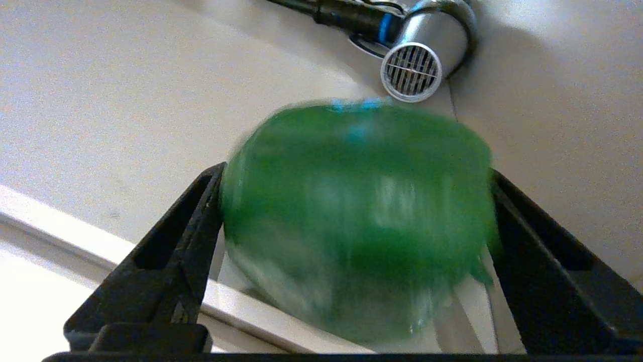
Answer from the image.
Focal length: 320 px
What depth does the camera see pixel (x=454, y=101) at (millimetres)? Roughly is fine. It's about 341 millimeters away.
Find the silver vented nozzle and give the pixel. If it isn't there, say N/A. (x=412, y=76)
